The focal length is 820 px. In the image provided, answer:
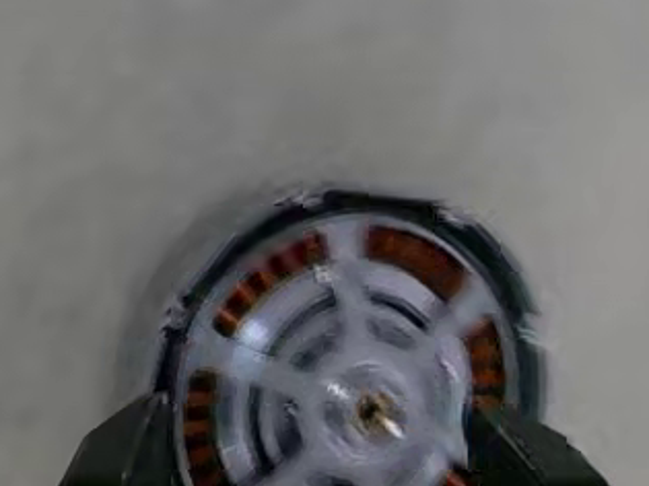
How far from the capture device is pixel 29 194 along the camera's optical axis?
15.2cm

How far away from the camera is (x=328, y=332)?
137mm

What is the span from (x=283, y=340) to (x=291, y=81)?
6.0cm

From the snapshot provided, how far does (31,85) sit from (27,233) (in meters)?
0.029

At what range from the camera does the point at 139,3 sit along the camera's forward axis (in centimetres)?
16.1

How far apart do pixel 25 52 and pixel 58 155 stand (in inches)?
0.82

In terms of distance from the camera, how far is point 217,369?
0.431 ft

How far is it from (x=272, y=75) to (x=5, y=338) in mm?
75

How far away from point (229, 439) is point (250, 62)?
0.078 m

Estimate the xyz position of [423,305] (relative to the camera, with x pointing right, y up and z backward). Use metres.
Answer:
(0.017, -0.011, -0.142)

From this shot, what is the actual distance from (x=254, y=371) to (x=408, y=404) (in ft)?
0.088

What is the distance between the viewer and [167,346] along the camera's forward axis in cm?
13.7

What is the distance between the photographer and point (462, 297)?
144mm

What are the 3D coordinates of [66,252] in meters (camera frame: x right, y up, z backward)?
(-0.049, -0.002, -0.152)

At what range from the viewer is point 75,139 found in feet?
0.509

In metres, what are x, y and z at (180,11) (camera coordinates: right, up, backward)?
(-0.029, 0.046, -0.163)

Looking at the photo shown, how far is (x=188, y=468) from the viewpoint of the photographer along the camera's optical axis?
0.422 ft

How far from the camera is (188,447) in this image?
12.9 centimetres
